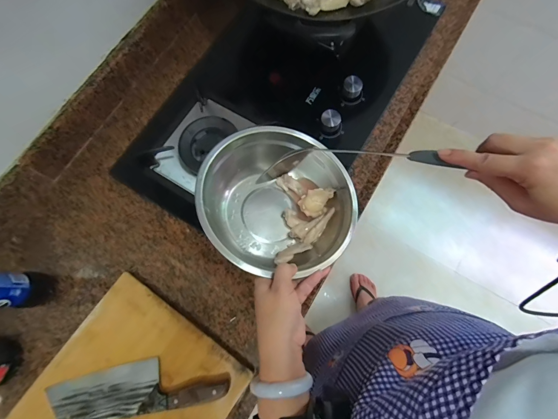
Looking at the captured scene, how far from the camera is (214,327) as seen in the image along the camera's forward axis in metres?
0.54

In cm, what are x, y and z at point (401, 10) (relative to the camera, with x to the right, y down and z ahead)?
(31.8, -51.6, 77.5)

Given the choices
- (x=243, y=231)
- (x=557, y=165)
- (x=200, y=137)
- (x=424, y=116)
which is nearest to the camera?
(x=557, y=165)

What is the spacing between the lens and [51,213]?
619 mm

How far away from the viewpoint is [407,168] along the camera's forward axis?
1.43m

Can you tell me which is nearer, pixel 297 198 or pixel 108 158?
pixel 297 198

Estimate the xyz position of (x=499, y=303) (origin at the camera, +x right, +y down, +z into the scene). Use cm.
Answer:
(94.1, 40.2, 128.0)

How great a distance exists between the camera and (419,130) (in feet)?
4.96

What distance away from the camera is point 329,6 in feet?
2.12

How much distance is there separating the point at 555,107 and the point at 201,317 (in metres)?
1.60

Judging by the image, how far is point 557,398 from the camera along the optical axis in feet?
0.62

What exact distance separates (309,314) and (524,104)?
1322 millimetres

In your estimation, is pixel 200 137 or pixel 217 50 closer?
pixel 200 137

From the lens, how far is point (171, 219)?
0.61 m

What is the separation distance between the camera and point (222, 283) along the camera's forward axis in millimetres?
571

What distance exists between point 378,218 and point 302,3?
1044 millimetres

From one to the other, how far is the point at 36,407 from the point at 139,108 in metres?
0.59

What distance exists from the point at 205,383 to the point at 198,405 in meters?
0.04

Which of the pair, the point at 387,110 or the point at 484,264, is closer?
the point at 387,110

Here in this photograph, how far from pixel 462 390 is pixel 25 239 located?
755 mm

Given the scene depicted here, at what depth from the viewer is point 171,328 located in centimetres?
53.5

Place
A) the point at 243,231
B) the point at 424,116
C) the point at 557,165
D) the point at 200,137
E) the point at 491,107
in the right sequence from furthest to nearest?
the point at 424,116
the point at 491,107
the point at 200,137
the point at 243,231
the point at 557,165

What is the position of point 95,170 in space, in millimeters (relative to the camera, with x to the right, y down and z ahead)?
(-391, -83, 643)
